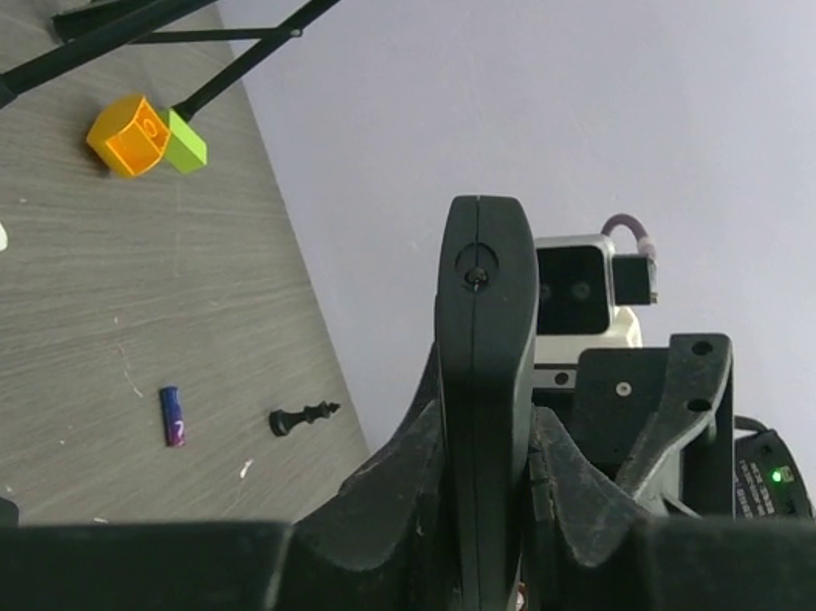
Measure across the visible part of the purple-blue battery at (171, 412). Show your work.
Actual size ≈ 4.3 cm
Edges: (167, 385), (176, 445)
Size in pixels = √((176 − 167)² + (445 − 385)²) = 61 px
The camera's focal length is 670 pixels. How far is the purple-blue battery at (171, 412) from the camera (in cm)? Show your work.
Depth = focal length × actual size / size in pixels = 670 × 4.3 / 61 = 47.2 cm
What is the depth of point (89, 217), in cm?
45.5
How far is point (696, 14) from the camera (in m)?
0.779
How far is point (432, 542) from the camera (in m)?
0.083
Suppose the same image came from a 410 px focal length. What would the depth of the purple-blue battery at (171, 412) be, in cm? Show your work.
Depth = focal length × actual size / size in pixels = 410 × 4.3 / 61 = 28.9 cm
